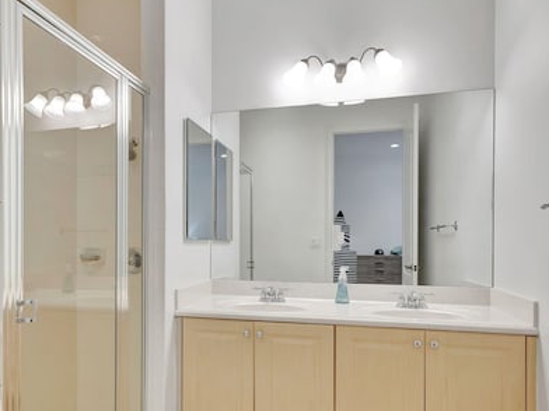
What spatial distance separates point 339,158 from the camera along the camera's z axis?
2.58 metres

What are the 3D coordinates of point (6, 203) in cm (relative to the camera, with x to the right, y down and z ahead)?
(-77, -1, 115)

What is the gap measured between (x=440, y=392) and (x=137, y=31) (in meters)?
2.53

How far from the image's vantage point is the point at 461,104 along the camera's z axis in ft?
7.98

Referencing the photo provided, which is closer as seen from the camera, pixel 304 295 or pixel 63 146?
pixel 63 146

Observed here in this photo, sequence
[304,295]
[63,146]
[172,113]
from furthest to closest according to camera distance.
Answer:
[304,295]
[172,113]
[63,146]

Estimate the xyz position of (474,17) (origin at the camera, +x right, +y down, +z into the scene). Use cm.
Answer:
(103, -98, 244)

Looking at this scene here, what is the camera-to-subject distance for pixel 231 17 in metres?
2.67

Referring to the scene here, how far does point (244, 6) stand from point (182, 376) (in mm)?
2167

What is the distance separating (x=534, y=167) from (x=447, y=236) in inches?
26.5

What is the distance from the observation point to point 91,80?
64.2 inches

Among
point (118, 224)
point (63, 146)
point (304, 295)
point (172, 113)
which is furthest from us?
point (304, 295)

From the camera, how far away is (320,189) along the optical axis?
2.58m

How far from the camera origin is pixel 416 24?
2.49 meters

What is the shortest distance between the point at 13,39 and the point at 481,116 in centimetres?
218

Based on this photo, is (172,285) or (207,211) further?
(207,211)

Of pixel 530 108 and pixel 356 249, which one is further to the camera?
pixel 356 249

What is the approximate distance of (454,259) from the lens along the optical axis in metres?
2.36

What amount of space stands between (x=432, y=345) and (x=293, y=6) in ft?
6.60

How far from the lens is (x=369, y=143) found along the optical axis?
2.55 meters

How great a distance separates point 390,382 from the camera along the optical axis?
5.98 ft

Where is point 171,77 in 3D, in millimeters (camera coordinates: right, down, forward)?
(-513, -624, 2101)

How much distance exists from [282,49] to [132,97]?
3.52ft
